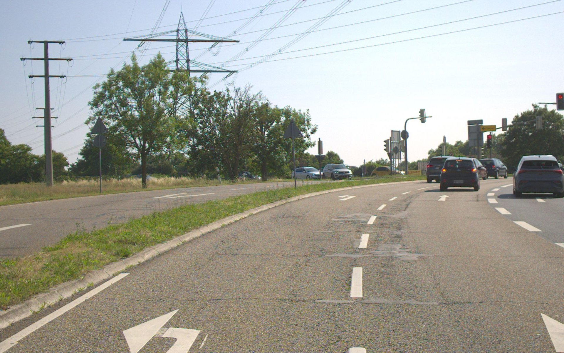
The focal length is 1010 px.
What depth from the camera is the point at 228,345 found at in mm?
8287

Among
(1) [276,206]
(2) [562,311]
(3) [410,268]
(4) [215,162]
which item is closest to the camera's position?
(2) [562,311]

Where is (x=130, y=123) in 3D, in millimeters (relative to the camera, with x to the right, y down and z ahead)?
(-8107, -2658, 54584)

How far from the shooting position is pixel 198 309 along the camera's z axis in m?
10.3

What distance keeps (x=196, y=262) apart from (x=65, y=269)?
264 centimetres

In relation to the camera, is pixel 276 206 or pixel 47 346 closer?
pixel 47 346

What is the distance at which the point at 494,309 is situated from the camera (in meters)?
10.2

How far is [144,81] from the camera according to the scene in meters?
51.7

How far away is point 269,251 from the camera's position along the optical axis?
16.4 m

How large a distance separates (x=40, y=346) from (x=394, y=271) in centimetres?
640

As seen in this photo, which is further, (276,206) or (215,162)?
(215,162)

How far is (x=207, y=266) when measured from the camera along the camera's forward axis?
46.8ft

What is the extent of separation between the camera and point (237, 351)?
314 inches

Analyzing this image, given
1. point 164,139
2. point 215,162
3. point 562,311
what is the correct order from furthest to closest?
point 215,162 → point 164,139 → point 562,311

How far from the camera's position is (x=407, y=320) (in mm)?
9536

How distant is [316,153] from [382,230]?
53.7 m

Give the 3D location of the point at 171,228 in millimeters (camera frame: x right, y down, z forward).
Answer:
(-2042, 1029, 18854)

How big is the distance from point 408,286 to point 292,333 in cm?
360

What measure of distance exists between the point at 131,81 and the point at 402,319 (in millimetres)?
44522

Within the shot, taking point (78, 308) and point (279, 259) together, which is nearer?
point (78, 308)

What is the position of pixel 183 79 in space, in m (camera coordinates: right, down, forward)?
(-5.31, -5.09, 55.25)

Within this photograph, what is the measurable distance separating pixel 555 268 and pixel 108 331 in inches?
293

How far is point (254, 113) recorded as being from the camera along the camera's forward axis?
67071 millimetres
